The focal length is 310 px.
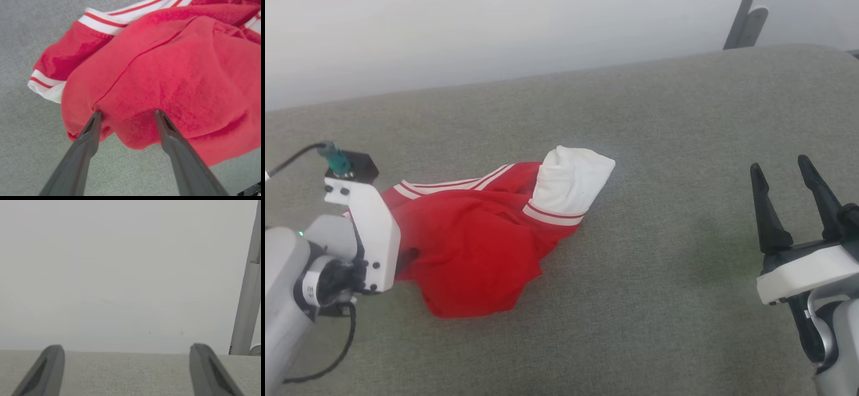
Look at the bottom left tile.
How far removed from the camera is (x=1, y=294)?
1.919ft

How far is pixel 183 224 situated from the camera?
549mm

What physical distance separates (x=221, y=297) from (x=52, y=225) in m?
0.34

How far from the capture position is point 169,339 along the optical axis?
2.111ft

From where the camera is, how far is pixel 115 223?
1.780 feet

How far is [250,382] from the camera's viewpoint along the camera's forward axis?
411 mm

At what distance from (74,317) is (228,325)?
0.31 metres

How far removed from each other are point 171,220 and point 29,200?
24.4 cm

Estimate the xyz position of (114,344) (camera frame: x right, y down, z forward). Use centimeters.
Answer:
(-3.5, 9.5, 63.9)

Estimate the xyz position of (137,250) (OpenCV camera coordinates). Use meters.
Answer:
(0.011, -0.087, 0.564)

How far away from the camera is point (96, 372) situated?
0.41 m

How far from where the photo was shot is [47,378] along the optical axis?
0.306 ft

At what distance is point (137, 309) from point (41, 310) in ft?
0.61

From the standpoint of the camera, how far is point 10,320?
608mm

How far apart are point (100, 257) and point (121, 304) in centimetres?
10.3

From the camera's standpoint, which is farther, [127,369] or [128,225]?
[128,225]

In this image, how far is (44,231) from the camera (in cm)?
54.2

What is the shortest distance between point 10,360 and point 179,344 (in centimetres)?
34.8

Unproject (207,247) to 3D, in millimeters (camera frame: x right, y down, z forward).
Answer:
(138, -91, 568)
